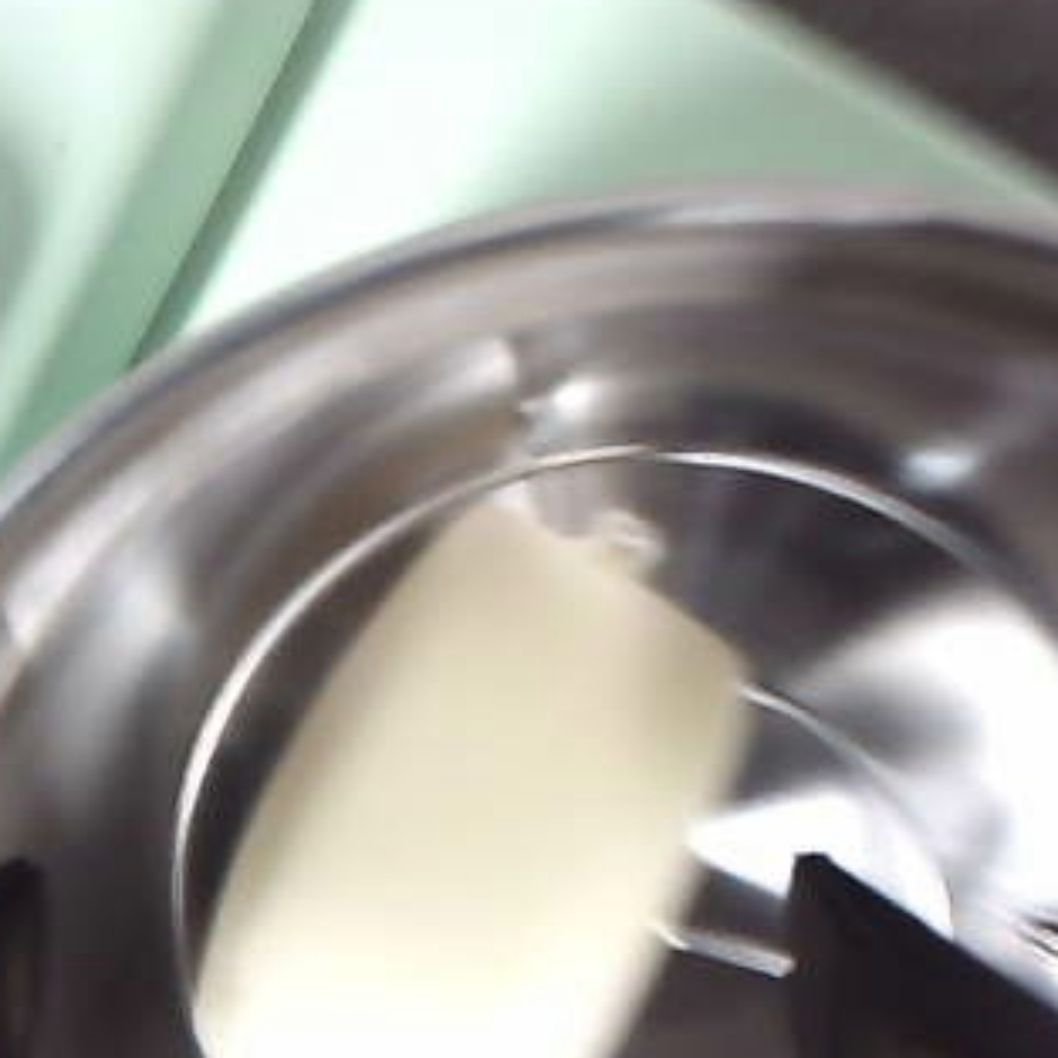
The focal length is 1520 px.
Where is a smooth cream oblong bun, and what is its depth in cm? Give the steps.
Location: (471, 856)
Endpoints: (291, 747), (659, 962)
Size in the image = sqrt((659 - 291)^2 + (962 - 747)^2) = 426 px
Actual size: about 3.7 cm
Depth = focal length * actual size / size in the image = 1520 * 3.7 / 426 = 13.2 cm
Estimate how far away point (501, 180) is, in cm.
17.5
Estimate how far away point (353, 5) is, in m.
0.176
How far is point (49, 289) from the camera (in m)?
0.166
